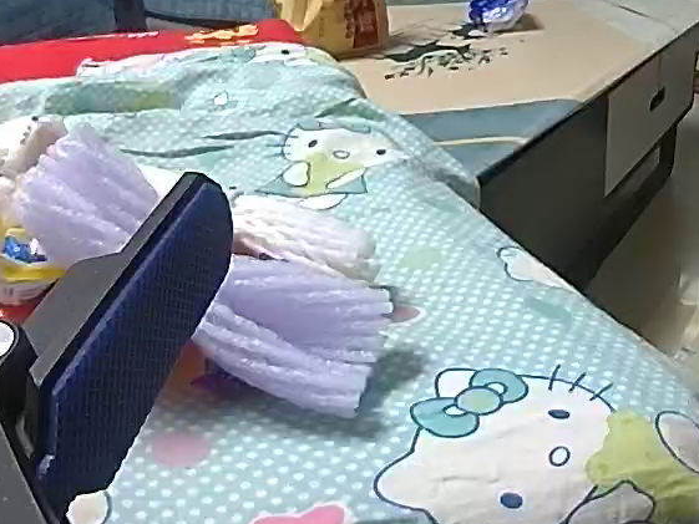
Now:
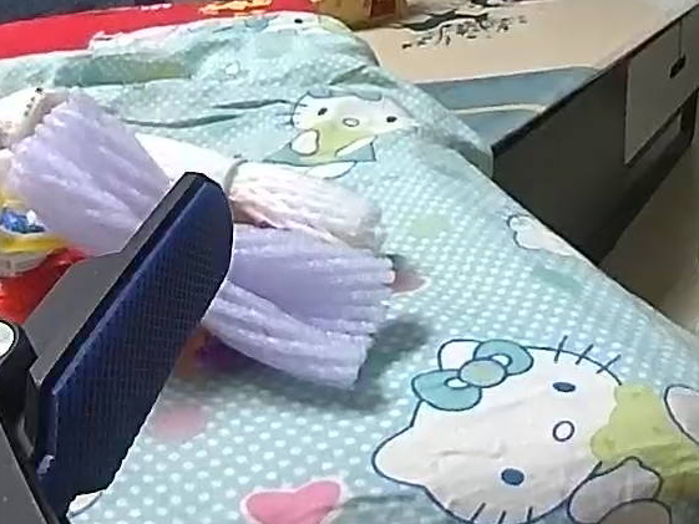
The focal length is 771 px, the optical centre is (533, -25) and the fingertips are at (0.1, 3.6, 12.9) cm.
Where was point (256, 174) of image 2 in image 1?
[252, 206]
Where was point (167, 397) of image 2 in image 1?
[169, 419]
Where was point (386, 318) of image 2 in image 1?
[384, 347]
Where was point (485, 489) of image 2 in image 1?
[484, 513]
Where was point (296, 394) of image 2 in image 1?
[297, 421]
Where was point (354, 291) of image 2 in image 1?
[353, 322]
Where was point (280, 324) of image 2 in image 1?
[282, 353]
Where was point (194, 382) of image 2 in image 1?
[197, 410]
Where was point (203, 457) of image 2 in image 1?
[207, 483]
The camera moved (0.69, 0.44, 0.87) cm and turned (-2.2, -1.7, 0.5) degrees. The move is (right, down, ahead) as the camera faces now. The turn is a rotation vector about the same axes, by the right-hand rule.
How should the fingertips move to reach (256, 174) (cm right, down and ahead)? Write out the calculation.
Same point in image 1: (252, 206)
Lens distortion: too large to triangulate
Depth ≈ 31.9 cm
Right of the camera ≈ -12.4 cm
Down from the camera ≈ 8.9 cm
From the fingertips = (right, down, depth) − fingertips = (-12.4, 8.9, 31.9) − (0.1, 3.6, 12.9) = (-12.5, 5.3, 19.0) cm
Is that point where the fingertips would close? no
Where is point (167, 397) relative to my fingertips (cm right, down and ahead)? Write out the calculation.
Same point in image 1: (169, 419)
Lens distortion: too large to triangulate
Depth ≈ 22.6 cm
Right of the camera ≈ -13.3 cm
Down from the camera ≈ 15.4 cm
From the fingertips = (right, down, depth) − fingertips = (-13.3, 15.4, 22.6) − (0.1, 3.6, 12.9) = (-13.4, 11.8, 9.7) cm
Is that point where the fingertips would close? no
